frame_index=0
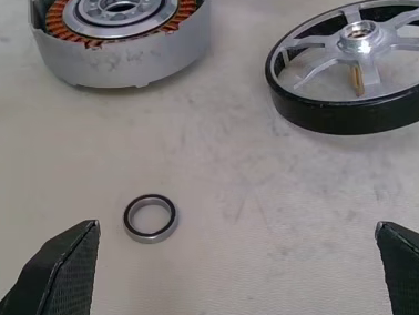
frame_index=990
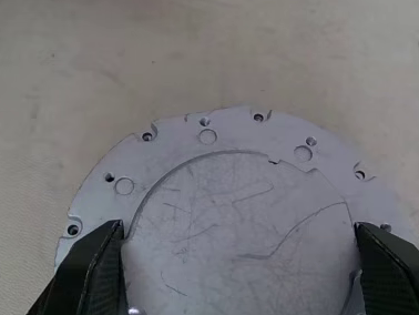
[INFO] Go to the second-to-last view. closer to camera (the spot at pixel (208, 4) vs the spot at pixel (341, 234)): the spot at pixel (341, 234)
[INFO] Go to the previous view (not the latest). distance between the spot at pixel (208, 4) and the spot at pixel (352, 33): 3 in
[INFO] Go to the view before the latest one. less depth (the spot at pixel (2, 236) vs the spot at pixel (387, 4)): the spot at pixel (2, 236)
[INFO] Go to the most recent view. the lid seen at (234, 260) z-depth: 4 in
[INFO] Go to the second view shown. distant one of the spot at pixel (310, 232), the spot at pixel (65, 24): the spot at pixel (65, 24)
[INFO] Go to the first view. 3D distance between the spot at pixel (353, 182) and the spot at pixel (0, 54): 8 in
